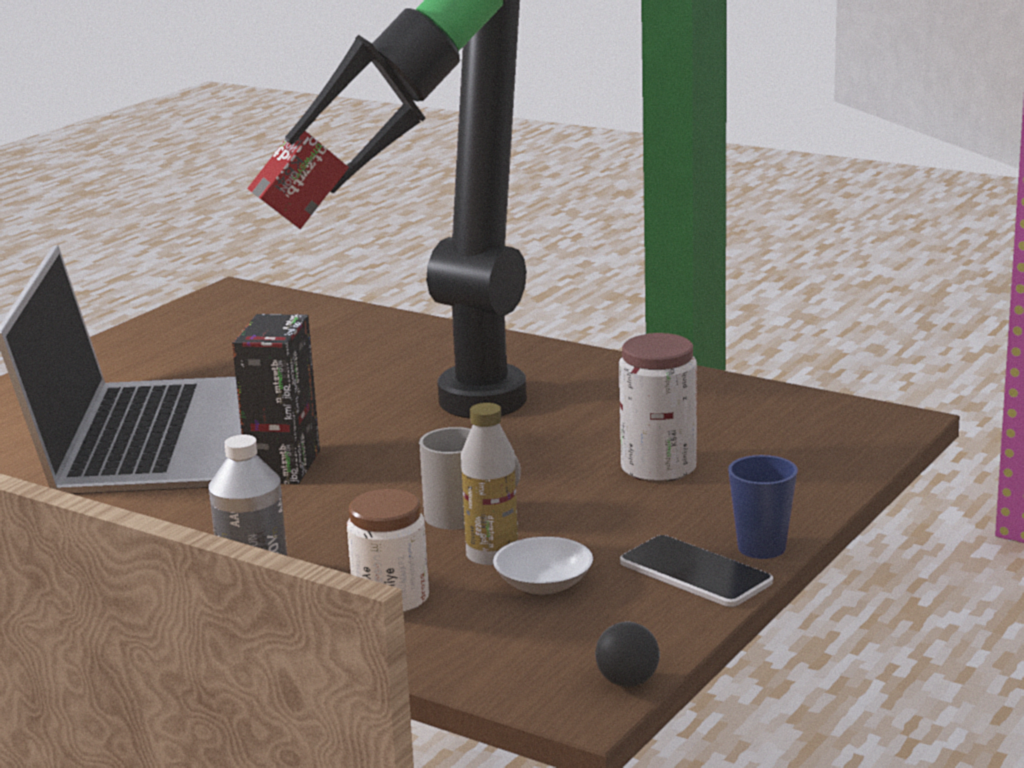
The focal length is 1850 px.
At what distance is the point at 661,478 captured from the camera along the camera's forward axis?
201.0cm

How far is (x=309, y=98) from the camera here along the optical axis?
299.58 inches

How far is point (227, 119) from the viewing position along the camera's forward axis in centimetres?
732.7

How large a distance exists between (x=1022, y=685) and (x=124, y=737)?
2.19m

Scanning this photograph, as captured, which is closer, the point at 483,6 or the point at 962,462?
the point at 483,6

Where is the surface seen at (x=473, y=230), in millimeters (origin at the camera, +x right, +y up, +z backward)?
(-45, 178, -2144)

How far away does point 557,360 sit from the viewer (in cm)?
236.9

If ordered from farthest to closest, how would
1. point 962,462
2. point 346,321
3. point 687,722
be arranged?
point 962,462, point 687,722, point 346,321

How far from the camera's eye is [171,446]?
2129 mm

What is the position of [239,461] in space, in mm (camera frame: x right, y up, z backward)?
(-263, -75, -1791)

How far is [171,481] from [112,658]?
68.0cm

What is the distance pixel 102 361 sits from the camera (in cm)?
243.0

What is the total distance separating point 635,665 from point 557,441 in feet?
1.85

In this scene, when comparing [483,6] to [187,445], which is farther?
[187,445]

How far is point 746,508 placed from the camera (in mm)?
1822

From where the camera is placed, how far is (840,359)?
4687 mm

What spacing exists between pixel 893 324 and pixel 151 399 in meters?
3.02
